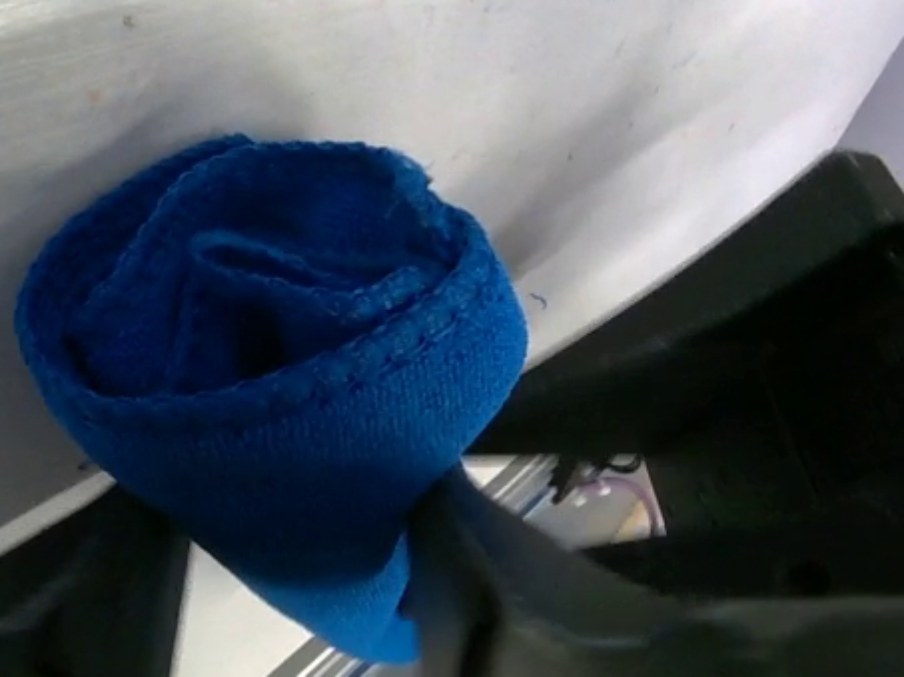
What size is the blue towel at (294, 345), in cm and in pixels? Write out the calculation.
True span ≈ 6.1 cm
Endpoints: (108, 196), (448, 468)
Span in the image = √((448 − 108)² + (468 − 196)²) = 435 px
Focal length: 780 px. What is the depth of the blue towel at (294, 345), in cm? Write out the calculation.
Distance from the camera = focal length × true span / span in the image = 780 × 6.1 / 435 = 10.9 cm
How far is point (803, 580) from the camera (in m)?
0.14
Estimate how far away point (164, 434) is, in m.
0.09
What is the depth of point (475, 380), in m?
0.10
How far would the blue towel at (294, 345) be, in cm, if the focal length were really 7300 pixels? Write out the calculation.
Distance from the camera = focal length × true span / span in the image = 7300 × 6.1 / 435 = 102.4 cm
